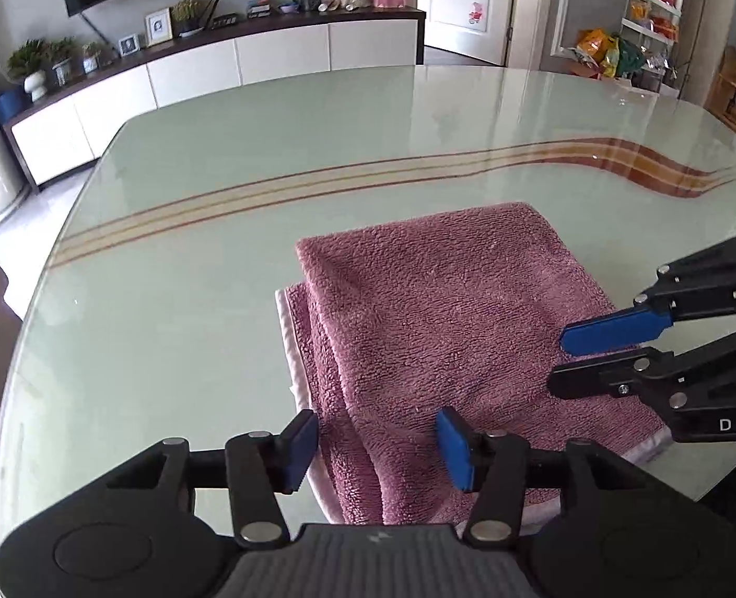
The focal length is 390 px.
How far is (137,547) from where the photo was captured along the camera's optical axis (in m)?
0.049

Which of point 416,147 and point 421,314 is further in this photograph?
point 416,147

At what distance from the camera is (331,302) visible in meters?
0.179

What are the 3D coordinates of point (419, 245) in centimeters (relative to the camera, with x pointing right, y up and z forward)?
(2.7, 2.8, 20.2)

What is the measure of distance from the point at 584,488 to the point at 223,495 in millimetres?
149

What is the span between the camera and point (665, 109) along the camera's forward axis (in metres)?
0.580

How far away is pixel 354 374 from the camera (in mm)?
159

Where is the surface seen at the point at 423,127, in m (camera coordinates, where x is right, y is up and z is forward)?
(0.060, 0.188, 0.400)

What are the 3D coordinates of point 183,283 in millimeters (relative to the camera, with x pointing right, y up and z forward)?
(-128, 12, 253)

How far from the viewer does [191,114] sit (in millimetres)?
466

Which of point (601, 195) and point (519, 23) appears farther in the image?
point (519, 23)

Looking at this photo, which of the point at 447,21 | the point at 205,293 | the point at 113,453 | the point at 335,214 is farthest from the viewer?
the point at 447,21

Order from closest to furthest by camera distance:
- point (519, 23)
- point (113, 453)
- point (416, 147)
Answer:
point (113, 453) < point (416, 147) < point (519, 23)

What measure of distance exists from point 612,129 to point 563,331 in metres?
0.449

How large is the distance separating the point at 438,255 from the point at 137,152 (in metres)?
0.412

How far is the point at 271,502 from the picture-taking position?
2.68 inches

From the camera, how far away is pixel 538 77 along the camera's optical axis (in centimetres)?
57.4

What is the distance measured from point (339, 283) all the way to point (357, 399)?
0.058 metres

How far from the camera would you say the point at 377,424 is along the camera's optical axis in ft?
0.485

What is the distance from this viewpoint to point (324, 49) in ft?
4.425

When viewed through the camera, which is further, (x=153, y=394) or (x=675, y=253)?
(x=675, y=253)

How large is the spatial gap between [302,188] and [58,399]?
25.0 centimetres

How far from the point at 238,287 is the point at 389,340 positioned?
0.407 ft
